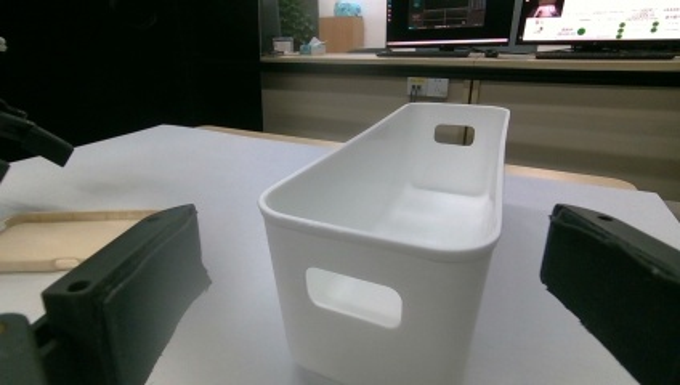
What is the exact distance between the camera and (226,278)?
25.7 centimetres

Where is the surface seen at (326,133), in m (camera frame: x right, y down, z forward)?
(-0.067, -0.297, 1.798)

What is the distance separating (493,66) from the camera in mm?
1059

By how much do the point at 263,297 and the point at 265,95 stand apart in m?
1.768

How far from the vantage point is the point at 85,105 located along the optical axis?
4.341 feet

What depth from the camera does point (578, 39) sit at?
1.449 metres

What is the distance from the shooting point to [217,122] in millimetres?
1634

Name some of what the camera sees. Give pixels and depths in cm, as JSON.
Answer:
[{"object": "white bin", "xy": [377, 273], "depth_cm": 13.0}]

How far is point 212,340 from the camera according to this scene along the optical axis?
0.671 feet

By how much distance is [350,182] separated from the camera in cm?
24.5

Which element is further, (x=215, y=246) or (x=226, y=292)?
(x=215, y=246)

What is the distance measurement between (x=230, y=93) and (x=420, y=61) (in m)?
0.830

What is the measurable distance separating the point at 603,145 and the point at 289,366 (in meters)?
1.546

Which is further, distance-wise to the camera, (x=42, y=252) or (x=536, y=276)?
(x=42, y=252)

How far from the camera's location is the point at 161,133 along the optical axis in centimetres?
65.1

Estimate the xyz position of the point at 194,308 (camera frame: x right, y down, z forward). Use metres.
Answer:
(-0.096, 0.078, 0.230)

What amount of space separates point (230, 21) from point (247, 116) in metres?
0.383

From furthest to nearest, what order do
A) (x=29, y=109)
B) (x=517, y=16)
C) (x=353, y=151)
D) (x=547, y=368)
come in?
(x=517, y=16), (x=29, y=109), (x=353, y=151), (x=547, y=368)
